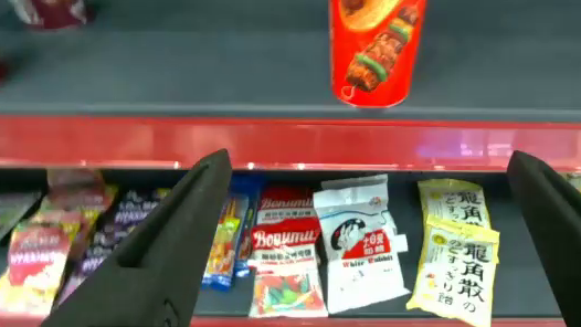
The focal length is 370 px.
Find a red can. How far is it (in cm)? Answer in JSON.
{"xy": [377, 2], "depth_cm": 22.6}
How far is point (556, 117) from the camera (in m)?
0.28
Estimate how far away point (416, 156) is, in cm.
28.9
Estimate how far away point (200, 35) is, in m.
0.38
